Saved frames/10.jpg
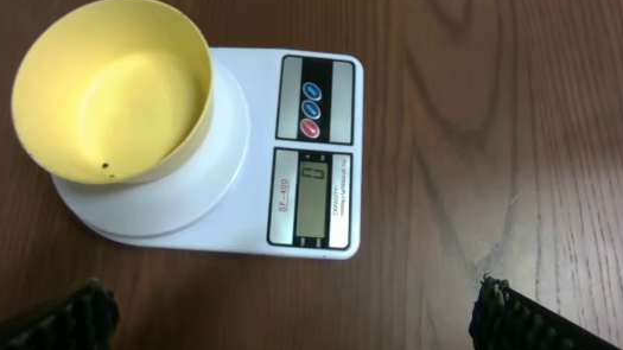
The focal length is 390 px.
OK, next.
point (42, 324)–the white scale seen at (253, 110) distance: 22.0 cm
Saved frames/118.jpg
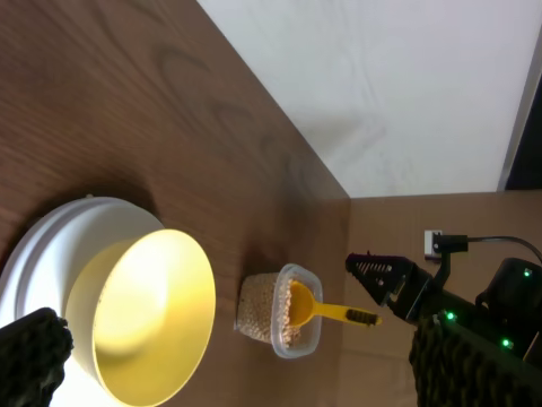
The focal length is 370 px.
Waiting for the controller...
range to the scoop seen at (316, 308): 54.3 cm
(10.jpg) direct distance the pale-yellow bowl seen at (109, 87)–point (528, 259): 31.1 cm
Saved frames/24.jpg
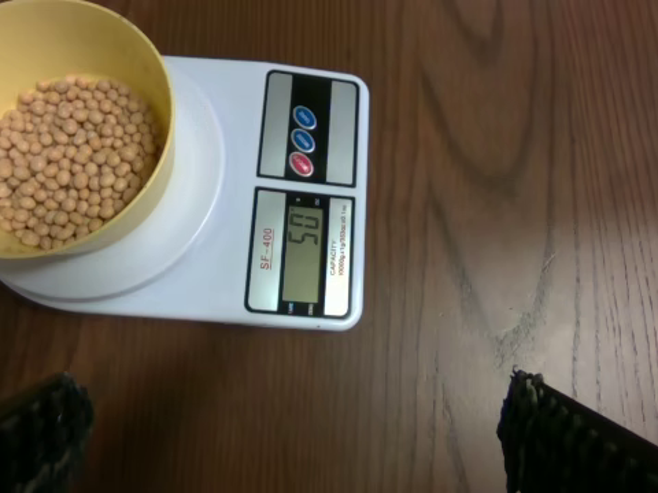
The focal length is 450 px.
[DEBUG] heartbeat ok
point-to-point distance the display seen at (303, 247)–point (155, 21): 18.9 cm
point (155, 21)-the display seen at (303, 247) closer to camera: the display seen at (303, 247)
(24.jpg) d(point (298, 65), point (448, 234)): 14.4 cm
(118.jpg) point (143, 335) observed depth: 29.0 cm
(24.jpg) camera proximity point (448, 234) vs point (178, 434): point (178, 434)
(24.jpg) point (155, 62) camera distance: 18.8 cm
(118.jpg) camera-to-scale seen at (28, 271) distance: 21.9 cm
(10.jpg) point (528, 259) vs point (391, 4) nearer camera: point (528, 259)
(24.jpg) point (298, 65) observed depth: 28.7 cm
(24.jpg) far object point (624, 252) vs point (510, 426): point (624, 252)
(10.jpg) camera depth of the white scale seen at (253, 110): 27.8 cm
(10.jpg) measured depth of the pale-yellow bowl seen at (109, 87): 26.0 cm
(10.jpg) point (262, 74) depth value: 28.6 cm
